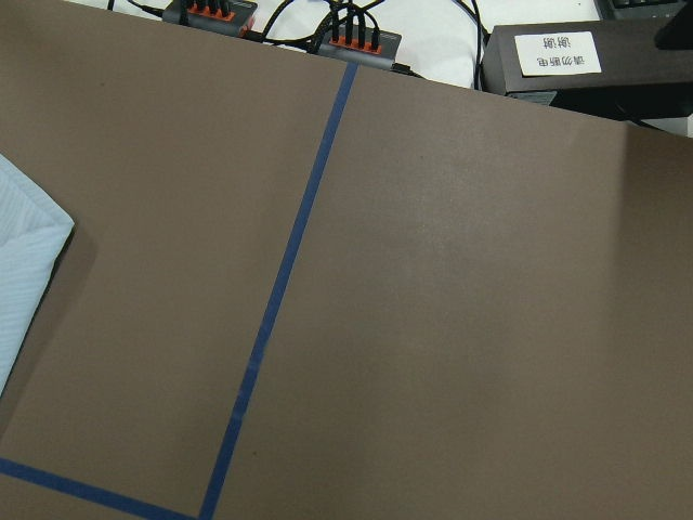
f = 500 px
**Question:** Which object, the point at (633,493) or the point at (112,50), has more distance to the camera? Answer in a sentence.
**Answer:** The point at (112,50) is further away.

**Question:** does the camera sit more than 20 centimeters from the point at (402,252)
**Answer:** yes

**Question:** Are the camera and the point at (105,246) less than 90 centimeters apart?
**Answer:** yes

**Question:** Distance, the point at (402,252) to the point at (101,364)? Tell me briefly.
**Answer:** Just about 25.2 centimeters.

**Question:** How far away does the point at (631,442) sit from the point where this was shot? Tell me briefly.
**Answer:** Depth: 36.9 centimeters.

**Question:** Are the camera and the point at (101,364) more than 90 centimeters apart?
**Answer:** no

